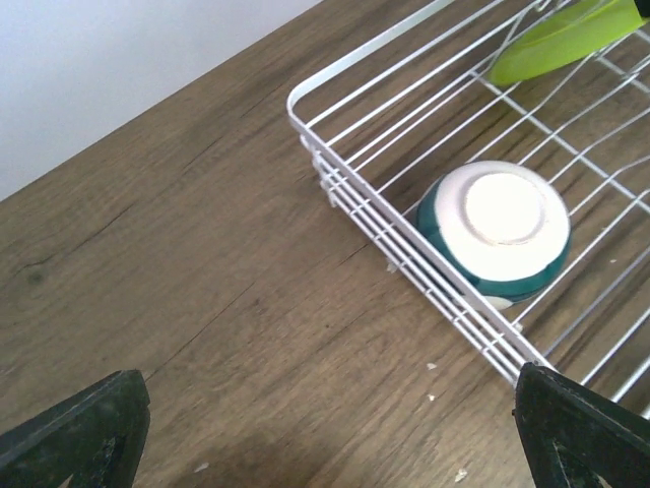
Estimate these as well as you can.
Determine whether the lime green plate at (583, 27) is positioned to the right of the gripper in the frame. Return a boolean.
True

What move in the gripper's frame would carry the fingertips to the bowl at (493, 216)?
Right 10.9 cm, then down 2.1 cm, then forward 17.8 cm.

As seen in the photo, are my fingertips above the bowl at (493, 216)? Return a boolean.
False.

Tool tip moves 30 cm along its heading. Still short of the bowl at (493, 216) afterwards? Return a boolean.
False

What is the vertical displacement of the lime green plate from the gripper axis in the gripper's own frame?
Up 9.7 cm.

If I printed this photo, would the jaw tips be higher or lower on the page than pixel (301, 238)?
Lower.

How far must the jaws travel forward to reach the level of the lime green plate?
About 26.9 cm.

